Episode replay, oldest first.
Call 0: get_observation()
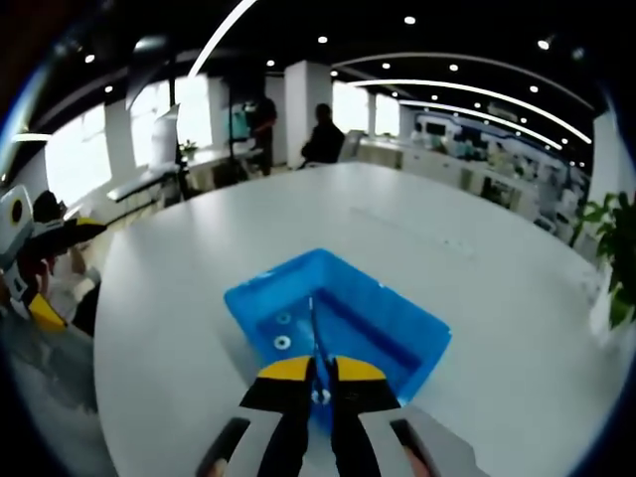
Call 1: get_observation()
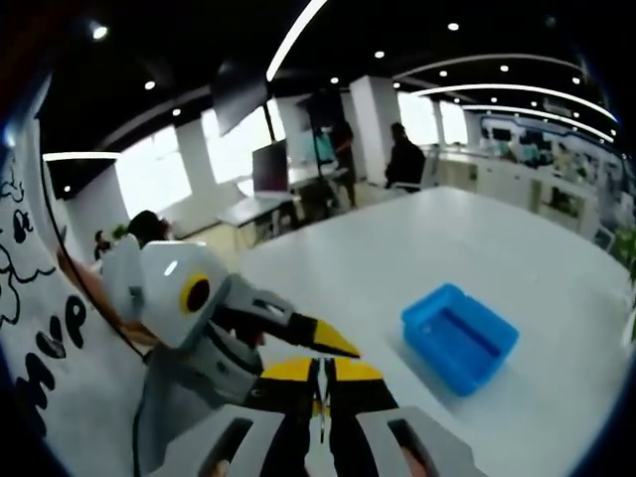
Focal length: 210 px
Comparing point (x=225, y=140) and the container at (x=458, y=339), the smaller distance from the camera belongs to the container at (x=458, y=339).
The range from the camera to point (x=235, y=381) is 0.13 m.
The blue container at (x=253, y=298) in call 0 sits 0.20 m from the camera.
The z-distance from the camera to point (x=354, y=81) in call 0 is 3.85 m.
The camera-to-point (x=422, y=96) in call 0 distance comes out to 4.06 m.
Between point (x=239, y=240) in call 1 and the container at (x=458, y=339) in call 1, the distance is 2.95 m.
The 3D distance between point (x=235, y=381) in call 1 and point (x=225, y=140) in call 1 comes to 4.21 m.
